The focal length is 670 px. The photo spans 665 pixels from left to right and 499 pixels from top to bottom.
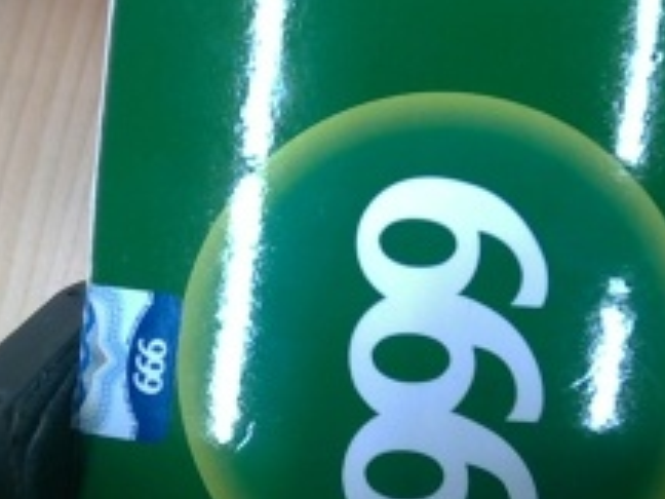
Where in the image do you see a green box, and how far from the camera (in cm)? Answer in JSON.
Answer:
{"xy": [441, 312], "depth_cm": 7.2}

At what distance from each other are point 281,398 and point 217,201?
0.02 m

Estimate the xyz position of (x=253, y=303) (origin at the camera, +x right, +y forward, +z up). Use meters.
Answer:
(-0.008, 0.072, -0.006)

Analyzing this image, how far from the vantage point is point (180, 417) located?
7.2 centimetres

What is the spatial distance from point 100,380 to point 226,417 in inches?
0.57

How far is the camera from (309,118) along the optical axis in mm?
74

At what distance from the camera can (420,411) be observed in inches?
2.79

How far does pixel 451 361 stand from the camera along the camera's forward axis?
71mm

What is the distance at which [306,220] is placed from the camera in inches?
2.86

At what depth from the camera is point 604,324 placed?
2.81 inches

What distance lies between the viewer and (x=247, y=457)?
0.234ft

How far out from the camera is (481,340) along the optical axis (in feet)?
0.23

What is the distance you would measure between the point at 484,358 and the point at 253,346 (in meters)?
0.03

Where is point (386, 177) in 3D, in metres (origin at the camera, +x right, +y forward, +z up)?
(0.006, 0.073, 0.008)
